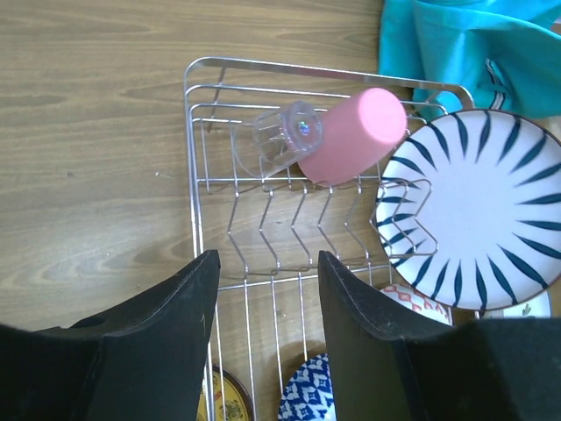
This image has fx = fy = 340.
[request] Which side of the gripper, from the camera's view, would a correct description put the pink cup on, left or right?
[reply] right
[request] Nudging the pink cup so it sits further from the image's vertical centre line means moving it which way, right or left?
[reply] right
